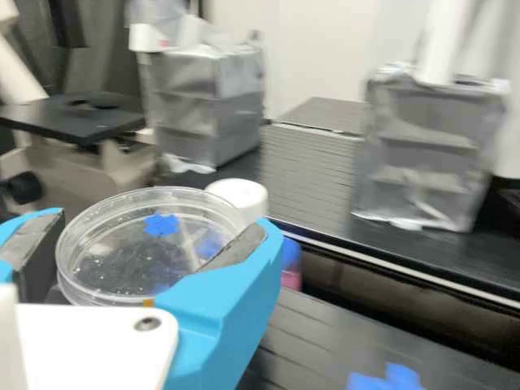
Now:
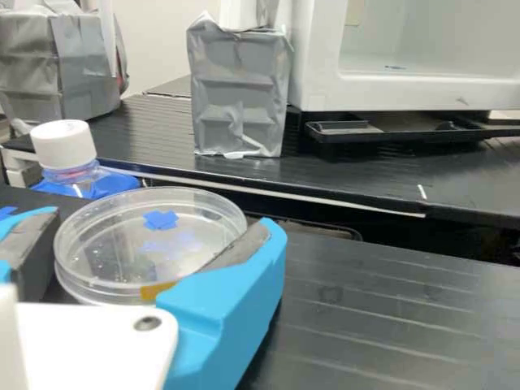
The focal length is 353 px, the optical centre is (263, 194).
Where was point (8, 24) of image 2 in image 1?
[174, 63]
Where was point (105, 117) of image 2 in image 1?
[246, 155]
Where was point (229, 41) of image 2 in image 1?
[423, 95]
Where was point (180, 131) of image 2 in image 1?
[328, 178]
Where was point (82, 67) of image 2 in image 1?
[236, 106]
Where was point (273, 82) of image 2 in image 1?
[472, 145]
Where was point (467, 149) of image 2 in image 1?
out of view
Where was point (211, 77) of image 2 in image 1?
[393, 135]
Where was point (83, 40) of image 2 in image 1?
[242, 79]
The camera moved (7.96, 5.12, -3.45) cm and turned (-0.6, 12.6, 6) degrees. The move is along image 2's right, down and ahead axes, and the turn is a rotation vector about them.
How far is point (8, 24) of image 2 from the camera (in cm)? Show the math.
In image 1: (174, 63)
Lens distortion: small
Corrected for the turn = (174, 63) rotated by (0.6, -12.6, -6) degrees = (69, 62)
Parallax in x = 69 - 8 = 61 px
Pixels from centre = 69 - 263 = -194 px
Depth = (focal length * move right - pixels from centre * move ahead) / parallax = (353 * 7.96 - (-194) * (-3.45)) / 61 = (2809.88 - 669.3) / 61 = 2140.58 / 61 = 35.1 cm
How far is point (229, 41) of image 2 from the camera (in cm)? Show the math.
In image 1: (423, 95)
Lens distortion: small
Corrected for the turn = (423, 95) rotated by (0.6, -12.6, -6) degrees = (327, 86)
Parallax in x = 327 - 229 = 98 px
Pixels from centre = 327 - 263 = 64 px
Depth = (focal length * move right - pixels from centre * move ahead) / parallax = (353 * 7.96 - 64 * (-3.45)) / 98 = (2809.88 - (-220.8)) / 98 = 3030.68 / 98 = 30.9 cm
